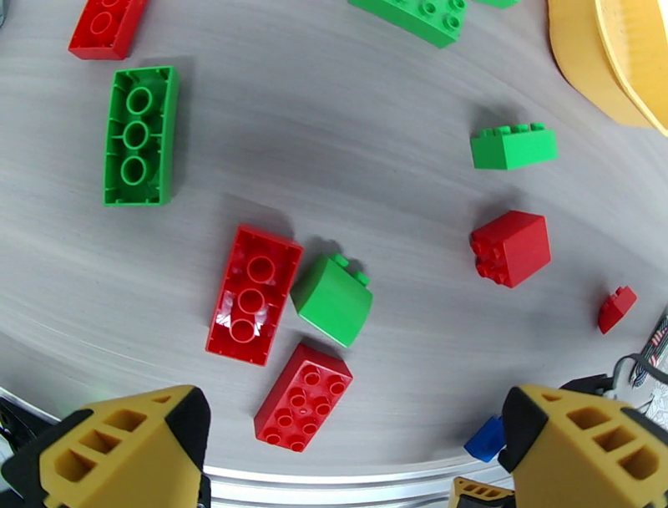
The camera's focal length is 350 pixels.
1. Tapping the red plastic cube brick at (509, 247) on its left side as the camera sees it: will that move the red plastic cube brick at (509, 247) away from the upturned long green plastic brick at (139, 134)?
Yes
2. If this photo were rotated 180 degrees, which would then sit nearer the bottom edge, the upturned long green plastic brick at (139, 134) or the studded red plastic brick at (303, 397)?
The upturned long green plastic brick
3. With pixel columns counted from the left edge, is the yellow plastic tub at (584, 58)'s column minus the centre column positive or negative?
Positive
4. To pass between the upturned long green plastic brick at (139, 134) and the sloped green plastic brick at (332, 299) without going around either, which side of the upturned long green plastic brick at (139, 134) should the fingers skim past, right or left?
Right
